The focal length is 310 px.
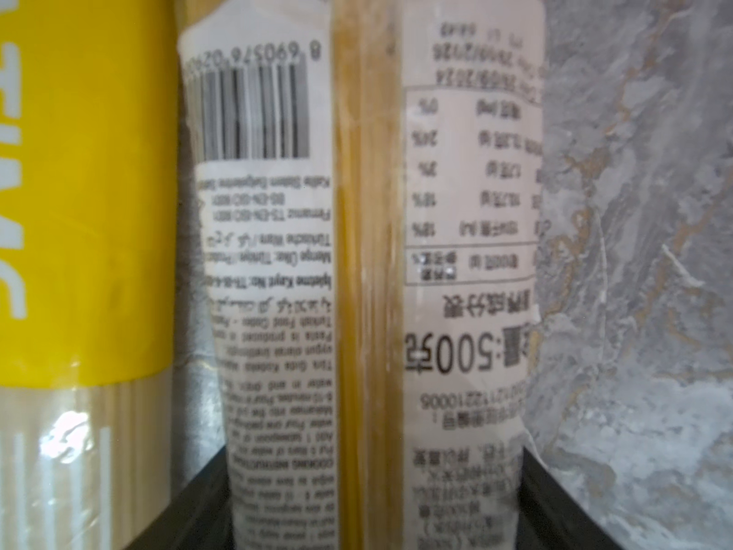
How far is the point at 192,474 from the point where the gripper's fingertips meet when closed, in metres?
0.061

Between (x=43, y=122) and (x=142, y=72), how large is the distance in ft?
0.075

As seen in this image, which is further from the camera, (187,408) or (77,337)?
(187,408)

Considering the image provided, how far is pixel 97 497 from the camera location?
3.29 inches

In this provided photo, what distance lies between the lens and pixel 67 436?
78 mm

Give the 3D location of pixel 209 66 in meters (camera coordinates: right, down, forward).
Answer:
(-0.029, -0.036, 0.057)

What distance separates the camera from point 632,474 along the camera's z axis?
0.100 m

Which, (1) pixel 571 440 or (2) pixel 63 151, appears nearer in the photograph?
(2) pixel 63 151

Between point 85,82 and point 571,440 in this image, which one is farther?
point 571,440

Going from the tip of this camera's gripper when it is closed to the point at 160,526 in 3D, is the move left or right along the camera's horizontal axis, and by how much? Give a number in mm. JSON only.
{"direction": "left", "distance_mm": 35}

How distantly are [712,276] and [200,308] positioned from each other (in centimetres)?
15.7

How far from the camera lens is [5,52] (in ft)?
0.205

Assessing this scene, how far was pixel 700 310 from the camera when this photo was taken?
0.307ft

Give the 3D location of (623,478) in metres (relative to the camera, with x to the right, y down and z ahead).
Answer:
(0.084, 0.062, 0.101)

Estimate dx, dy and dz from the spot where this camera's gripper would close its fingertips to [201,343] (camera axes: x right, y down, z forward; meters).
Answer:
(-0.053, -0.029, 0.002)

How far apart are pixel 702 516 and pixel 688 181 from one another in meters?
0.102

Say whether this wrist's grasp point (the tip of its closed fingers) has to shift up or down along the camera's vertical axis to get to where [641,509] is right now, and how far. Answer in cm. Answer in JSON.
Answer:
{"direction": "down", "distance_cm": 2.3}

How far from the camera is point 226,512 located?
0.211 ft

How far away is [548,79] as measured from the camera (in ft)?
0.283

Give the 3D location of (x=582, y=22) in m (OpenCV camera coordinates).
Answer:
(0.060, -0.066, 0.084)

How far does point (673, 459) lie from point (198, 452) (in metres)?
0.155

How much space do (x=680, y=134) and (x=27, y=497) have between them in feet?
0.651

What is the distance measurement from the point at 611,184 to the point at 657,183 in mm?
13

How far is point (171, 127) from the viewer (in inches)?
3.27

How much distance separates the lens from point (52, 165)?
0.067m
